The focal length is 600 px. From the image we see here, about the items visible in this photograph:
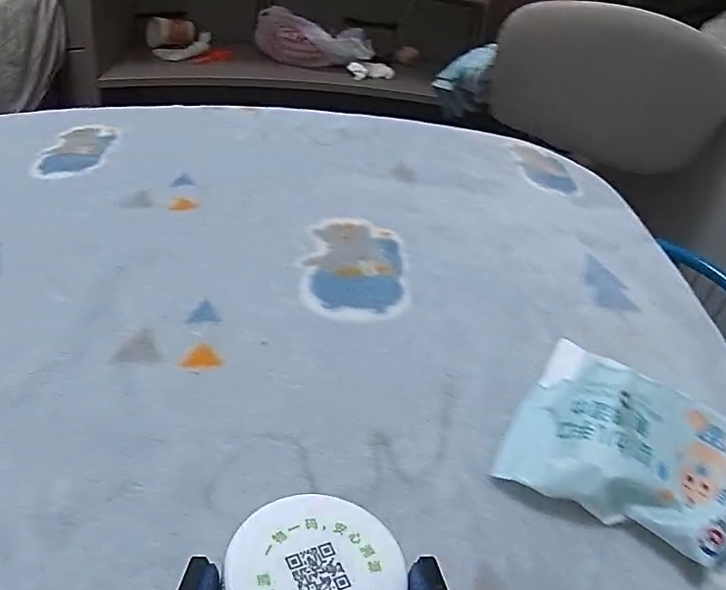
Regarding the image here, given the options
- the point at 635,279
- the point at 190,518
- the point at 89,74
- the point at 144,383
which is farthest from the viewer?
the point at 89,74

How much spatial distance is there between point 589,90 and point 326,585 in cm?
72.2

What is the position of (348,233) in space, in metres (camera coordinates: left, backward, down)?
(0.008, -0.329, -0.034)

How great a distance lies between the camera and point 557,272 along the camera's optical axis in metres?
0.336

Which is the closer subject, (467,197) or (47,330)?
(47,330)

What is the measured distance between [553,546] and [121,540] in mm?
146

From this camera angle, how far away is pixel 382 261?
31.3 centimetres

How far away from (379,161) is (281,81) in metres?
0.684

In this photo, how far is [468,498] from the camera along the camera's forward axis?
0.658ft

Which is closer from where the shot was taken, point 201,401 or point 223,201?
point 201,401

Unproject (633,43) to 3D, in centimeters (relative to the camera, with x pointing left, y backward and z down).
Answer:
(-31.6, -62.2, -31.3)

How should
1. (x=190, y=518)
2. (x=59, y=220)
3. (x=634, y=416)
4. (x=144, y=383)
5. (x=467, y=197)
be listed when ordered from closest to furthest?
(x=190, y=518) < (x=634, y=416) < (x=144, y=383) < (x=59, y=220) < (x=467, y=197)

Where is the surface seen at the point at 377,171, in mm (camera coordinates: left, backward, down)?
(-11, -402, -84)

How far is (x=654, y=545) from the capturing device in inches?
7.70

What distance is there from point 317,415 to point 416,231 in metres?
0.154

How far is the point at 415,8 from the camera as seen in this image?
126.0 centimetres

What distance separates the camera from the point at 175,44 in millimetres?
1126

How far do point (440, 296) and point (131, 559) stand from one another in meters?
0.190

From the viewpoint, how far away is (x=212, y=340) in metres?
0.246

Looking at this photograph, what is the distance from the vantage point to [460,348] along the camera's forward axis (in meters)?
0.265

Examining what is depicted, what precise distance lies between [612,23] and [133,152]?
539mm

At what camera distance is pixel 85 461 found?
18.8cm

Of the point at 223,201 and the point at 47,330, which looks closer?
the point at 47,330
